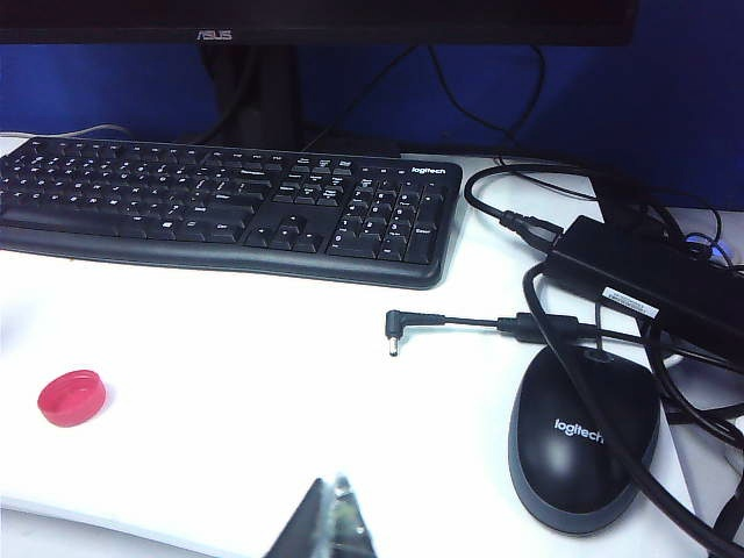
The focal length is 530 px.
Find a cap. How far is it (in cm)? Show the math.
Location: (72, 396)
Endpoints: (59, 377), (88, 421)
Size in the image = sqrt((88 - 59)^2 + (421 - 377)^2) = 53 px
Physical size: about 3.0 cm
Depth = focal length * physical size / size in the image = 530 * 3.0 / 53 = 30.0 cm
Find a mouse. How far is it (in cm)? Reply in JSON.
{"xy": [580, 448], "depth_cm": 22.4}
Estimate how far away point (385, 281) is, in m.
0.380
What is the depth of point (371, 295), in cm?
37.6
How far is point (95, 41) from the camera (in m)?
0.456
